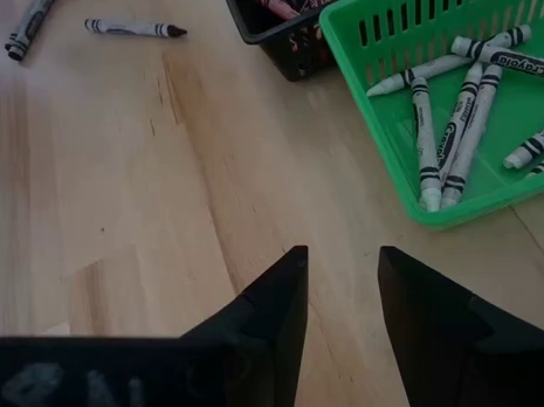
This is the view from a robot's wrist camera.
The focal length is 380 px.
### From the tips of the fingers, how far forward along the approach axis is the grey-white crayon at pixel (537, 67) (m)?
0.102 metres.

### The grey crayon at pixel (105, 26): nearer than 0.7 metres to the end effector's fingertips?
Yes.

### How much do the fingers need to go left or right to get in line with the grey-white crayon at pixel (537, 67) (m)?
Right by 0.101 metres.

